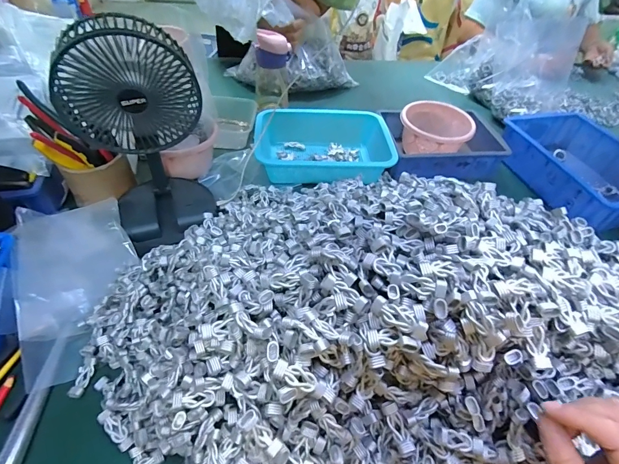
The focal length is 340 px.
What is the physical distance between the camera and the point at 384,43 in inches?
85.89

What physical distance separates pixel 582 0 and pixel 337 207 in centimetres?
130.8

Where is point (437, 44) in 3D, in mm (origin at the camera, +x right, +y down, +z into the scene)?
(853, -1248, 2254)

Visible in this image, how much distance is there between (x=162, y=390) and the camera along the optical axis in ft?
1.056

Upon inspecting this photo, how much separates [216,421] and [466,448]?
226mm

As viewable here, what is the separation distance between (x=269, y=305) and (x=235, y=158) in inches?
17.44

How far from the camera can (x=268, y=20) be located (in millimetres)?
758

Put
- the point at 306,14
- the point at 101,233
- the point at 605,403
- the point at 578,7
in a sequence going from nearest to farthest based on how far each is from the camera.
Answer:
the point at 605,403
the point at 101,233
the point at 306,14
the point at 578,7

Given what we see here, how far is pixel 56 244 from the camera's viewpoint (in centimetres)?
48.8

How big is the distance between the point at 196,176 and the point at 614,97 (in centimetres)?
116.1

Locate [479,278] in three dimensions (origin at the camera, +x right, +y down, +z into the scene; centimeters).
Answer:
(14.8, 4.1, 29.5)

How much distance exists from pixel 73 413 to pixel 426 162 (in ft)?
2.187

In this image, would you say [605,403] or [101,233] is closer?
[605,403]

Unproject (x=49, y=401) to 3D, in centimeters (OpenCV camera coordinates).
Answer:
(-28.7, 18.7, 37.4)

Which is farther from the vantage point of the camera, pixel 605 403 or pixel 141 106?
pixel 141 106

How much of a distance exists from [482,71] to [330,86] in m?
0.415

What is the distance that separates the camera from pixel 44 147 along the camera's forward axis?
46.8 centimetres

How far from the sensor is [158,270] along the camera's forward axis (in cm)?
44.0

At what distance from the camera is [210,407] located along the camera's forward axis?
0.318 meters

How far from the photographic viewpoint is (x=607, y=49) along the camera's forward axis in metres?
1.026

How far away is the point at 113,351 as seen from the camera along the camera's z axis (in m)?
0.399

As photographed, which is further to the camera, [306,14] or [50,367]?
[306,14]

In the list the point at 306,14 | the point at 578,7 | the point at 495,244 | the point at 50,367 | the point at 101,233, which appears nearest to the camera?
the point at 495,244
